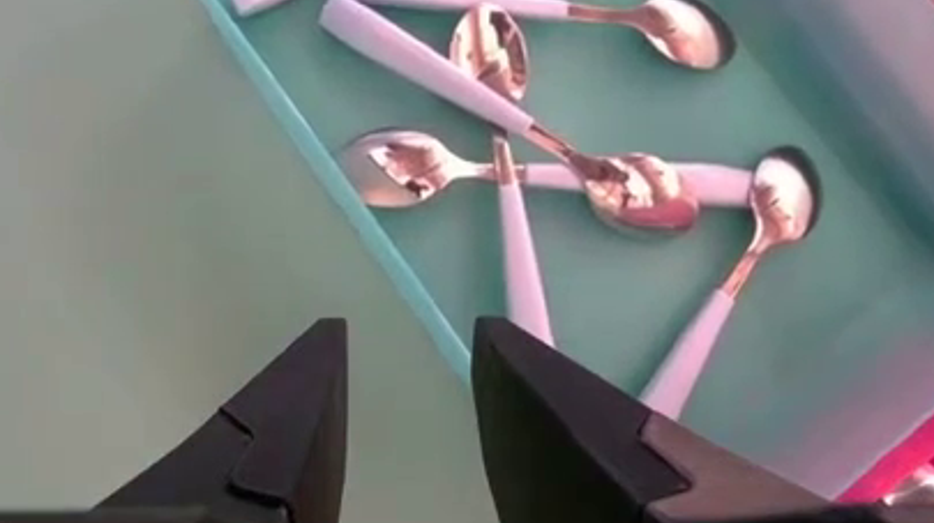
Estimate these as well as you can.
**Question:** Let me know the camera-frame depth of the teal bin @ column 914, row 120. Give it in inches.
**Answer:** 10.2

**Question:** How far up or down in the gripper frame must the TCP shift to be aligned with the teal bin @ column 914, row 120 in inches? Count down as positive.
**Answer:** -0.1

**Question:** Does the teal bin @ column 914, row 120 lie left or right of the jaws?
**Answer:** right

